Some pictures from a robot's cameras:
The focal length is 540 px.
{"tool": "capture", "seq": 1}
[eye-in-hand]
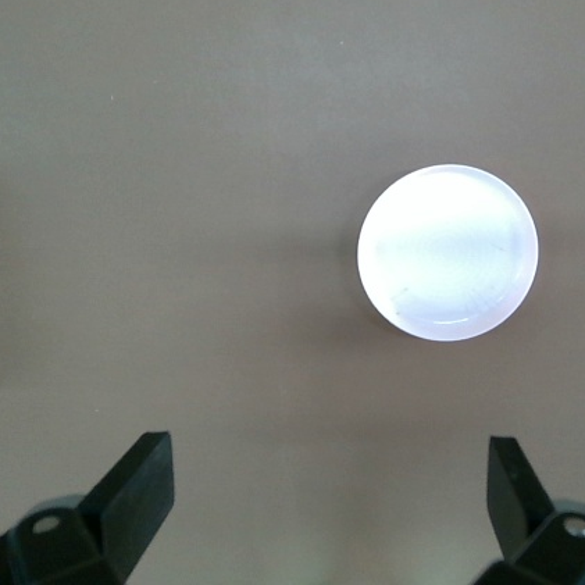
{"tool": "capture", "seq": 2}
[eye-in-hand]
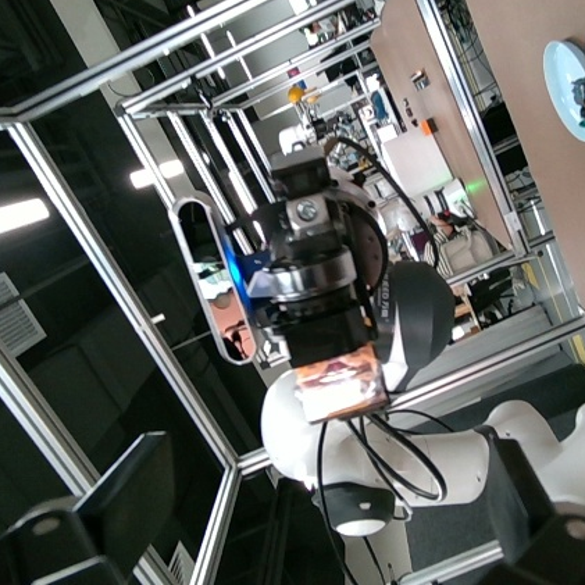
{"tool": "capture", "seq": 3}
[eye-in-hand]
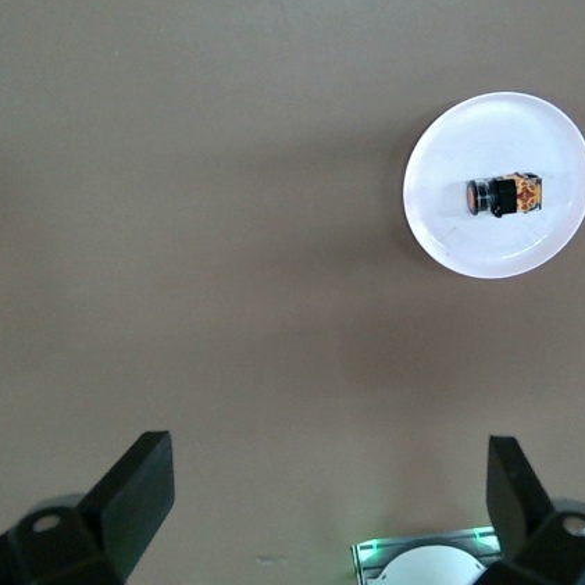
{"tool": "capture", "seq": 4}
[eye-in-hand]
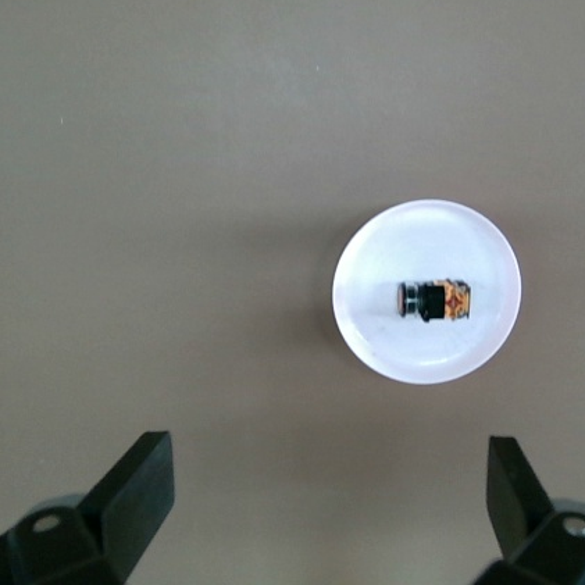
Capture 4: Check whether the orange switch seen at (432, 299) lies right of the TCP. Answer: Yes
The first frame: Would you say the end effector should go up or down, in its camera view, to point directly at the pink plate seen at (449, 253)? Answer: Up
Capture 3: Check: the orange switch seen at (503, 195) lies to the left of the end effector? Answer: No
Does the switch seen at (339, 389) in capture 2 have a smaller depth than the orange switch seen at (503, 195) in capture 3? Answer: Yes
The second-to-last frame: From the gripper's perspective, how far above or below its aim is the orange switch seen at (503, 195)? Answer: Up: 7.4cm
